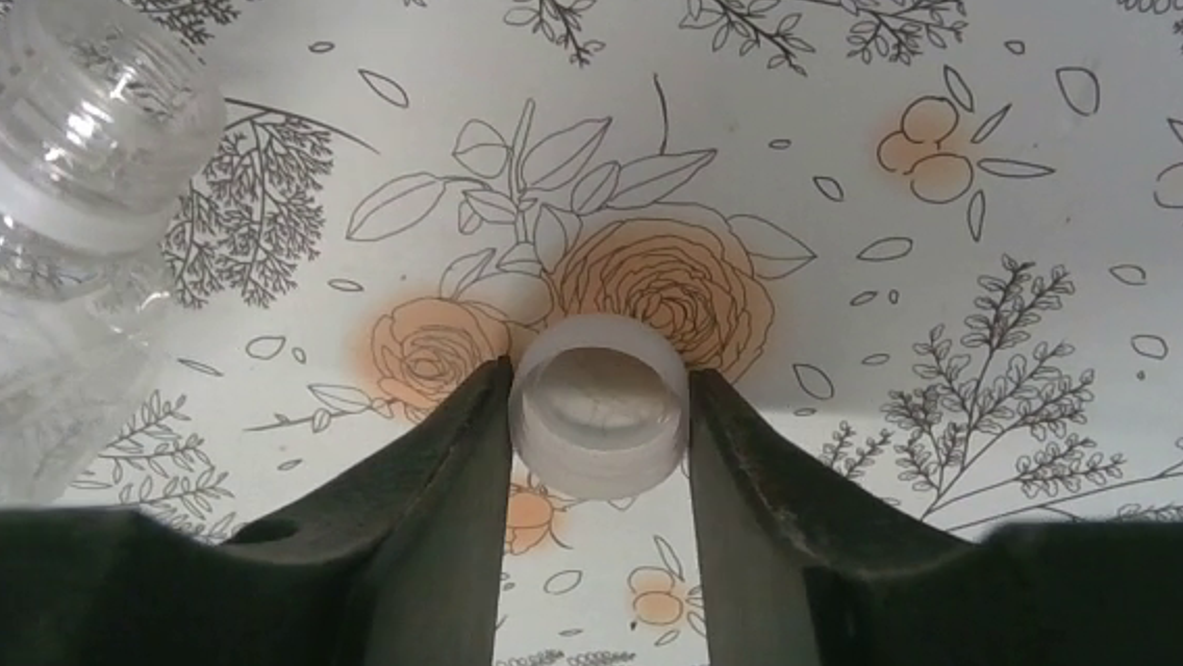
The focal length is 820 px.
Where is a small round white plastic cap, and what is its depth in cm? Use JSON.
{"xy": [598, 404], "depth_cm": 14.7}
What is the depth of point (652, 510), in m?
0.164
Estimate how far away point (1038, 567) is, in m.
0.035
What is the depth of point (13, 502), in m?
0.176
